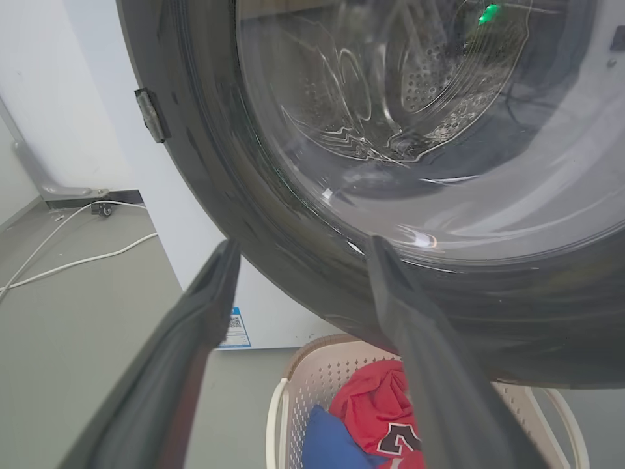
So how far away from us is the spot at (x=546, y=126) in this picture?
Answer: 0.331 metres
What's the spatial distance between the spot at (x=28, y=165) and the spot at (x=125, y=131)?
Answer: 0.944 metres
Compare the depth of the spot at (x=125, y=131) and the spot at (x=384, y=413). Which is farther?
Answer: the spot at (x=384, y=413)
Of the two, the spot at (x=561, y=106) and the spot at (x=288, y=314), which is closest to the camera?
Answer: the spot at (x=561, y=106)
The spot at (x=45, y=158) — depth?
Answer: 0.974 metres
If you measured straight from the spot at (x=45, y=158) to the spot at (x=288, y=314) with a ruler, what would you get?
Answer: 0.995 metres
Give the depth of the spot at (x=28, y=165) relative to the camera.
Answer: 0.961 metres
